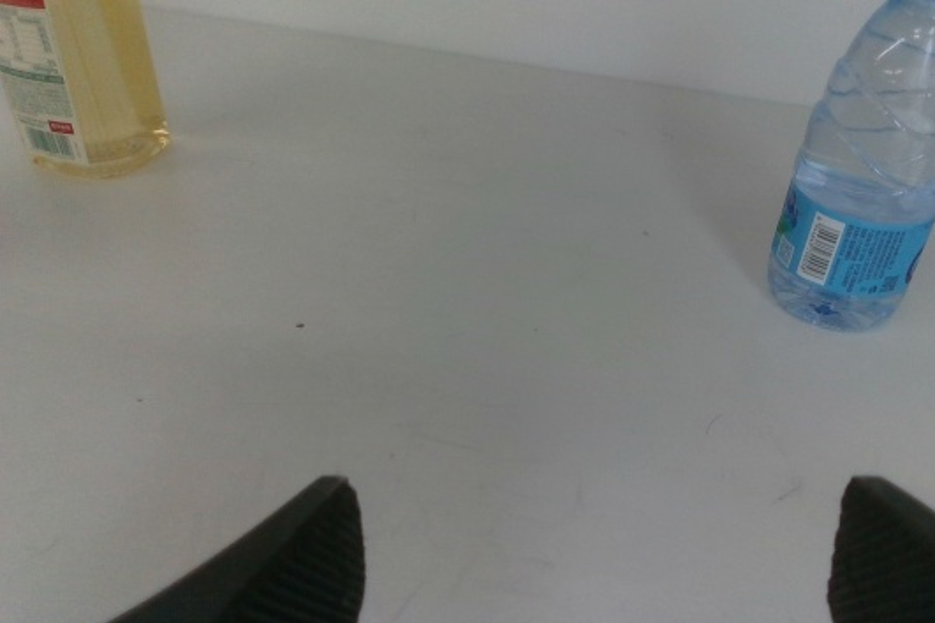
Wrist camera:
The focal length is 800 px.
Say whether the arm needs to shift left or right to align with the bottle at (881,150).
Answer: Right
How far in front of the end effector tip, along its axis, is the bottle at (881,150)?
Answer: 227 mm
